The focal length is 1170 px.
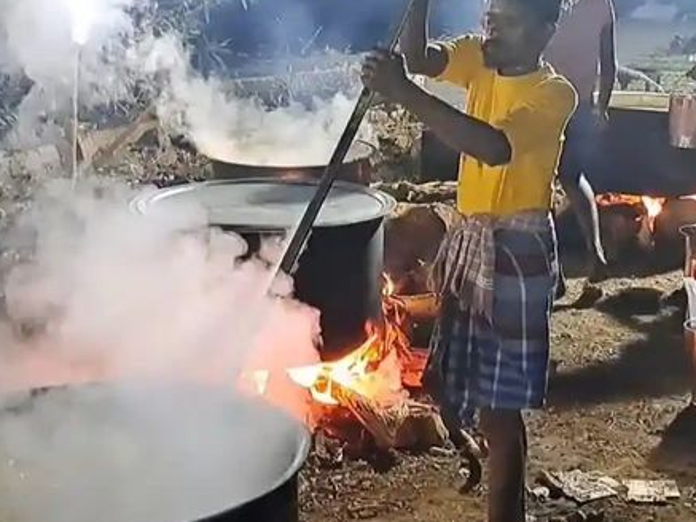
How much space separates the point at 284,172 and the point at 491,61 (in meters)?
2.53

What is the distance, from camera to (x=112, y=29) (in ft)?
31.9

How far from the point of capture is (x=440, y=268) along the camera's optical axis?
3.82m

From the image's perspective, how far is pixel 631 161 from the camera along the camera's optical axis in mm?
8001

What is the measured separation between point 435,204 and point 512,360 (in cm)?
440

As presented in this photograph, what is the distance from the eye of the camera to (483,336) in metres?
3.65

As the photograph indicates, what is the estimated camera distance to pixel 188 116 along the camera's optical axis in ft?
29.0

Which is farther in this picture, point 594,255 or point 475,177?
point 594,255

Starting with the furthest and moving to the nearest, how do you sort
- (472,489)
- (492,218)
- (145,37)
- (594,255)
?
(145,37) > (594,255) > (472,489) > (492,218)

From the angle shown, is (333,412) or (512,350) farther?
(333,412)

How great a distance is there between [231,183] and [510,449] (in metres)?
2.53

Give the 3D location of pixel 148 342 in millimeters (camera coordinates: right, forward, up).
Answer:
(-768, 4615, -317)

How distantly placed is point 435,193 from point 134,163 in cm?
228

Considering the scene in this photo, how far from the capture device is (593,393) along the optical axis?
5659 mm

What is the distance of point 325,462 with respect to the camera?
4867 mm

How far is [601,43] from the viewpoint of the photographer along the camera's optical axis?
273 inches

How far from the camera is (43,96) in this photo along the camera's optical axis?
9984mm

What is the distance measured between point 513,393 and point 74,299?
2.51m

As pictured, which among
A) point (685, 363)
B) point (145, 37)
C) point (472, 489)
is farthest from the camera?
point (145, 37)

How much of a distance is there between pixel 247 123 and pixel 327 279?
314 centimetres

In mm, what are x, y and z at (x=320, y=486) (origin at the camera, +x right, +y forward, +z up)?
(-106, 4721, -899)

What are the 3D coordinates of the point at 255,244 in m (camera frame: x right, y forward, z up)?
(-0.37, 4.81, 0.07)

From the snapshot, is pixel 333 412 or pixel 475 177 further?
pixel 333 412
